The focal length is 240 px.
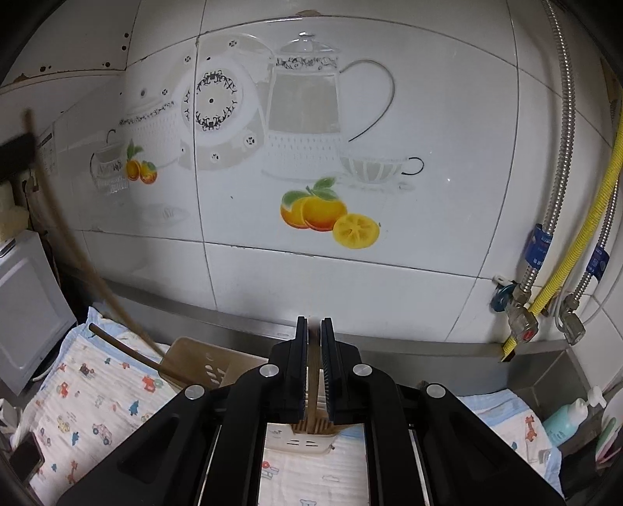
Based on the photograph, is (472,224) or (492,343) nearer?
(472,224)

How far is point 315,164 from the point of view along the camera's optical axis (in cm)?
20.6

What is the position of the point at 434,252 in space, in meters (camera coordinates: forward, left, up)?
(0.229, -0.131, 0.013)

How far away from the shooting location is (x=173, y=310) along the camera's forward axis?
31.7 cm

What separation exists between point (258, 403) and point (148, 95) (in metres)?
0.320

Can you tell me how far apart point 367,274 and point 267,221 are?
0.122 m

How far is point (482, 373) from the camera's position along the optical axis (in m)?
0.285

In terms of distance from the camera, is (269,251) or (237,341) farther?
(237,341)

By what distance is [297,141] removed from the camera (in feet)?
0.649

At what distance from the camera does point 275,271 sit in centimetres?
27.5

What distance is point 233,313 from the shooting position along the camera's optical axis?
1.066 feet

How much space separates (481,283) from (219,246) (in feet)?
1.047

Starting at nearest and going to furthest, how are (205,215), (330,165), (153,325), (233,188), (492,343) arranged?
(330,165)
(233,188)
(205,215)
(492,343)
(153,325)

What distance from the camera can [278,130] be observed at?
0.195 m

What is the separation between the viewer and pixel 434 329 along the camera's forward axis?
281 mm

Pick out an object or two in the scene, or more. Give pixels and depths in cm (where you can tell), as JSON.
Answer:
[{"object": "teapot-and-orange decal", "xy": [312, 117], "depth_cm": 18.4}, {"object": "patterned cloth", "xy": [97, 409]}]

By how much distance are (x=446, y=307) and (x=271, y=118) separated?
28.7cm

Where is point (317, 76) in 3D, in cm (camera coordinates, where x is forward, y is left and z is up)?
(16.2, -0.6, 16.6)
